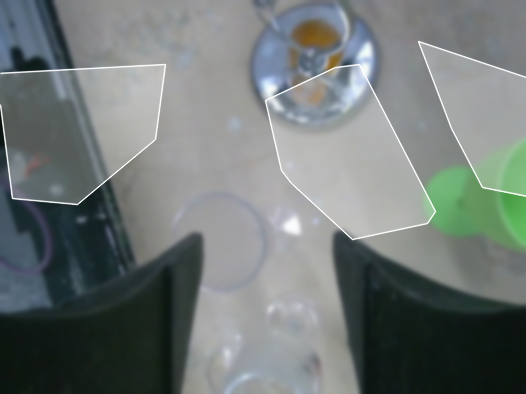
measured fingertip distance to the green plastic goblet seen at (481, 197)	15.7cm.
